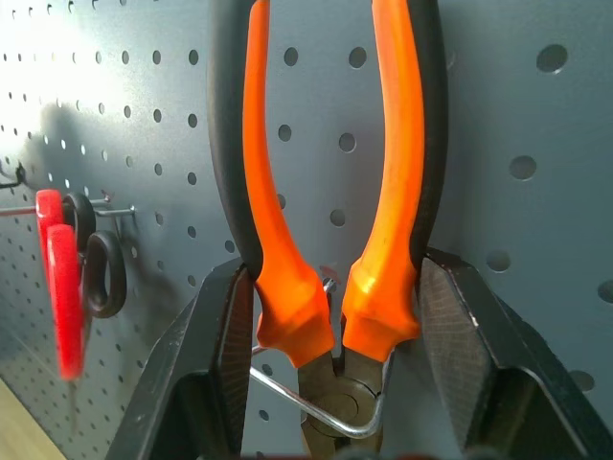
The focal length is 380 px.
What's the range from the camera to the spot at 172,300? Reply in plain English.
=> From the lens, the spot at 172,300 is about 191mm away.
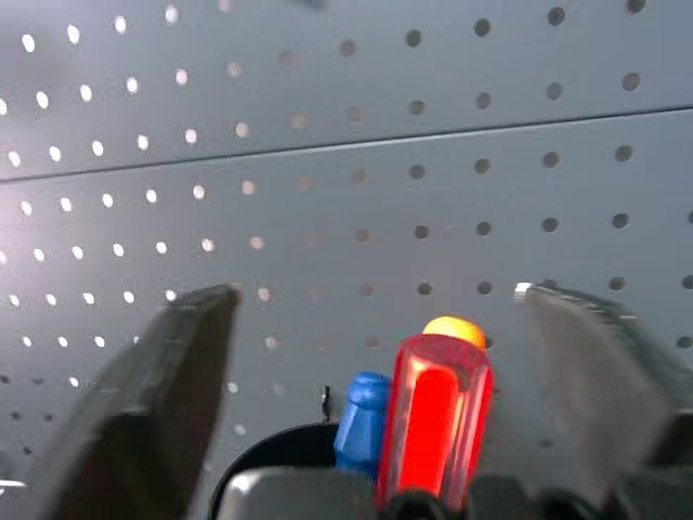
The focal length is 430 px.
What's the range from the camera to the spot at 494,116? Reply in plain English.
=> From the lens, the spot at 494,116 is about 173mm away.
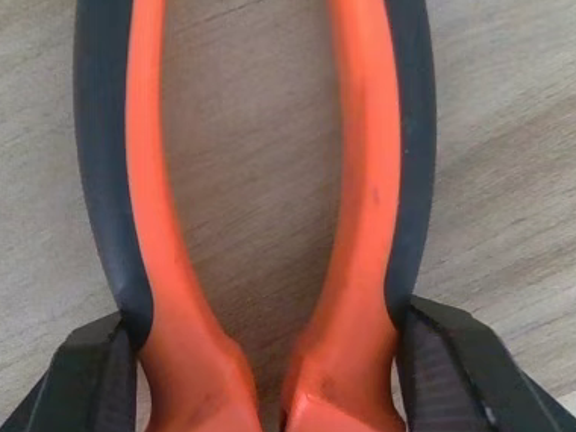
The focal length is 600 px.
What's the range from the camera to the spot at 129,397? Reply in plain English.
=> From the lens, the spot at 129,397 is about 85mm away.
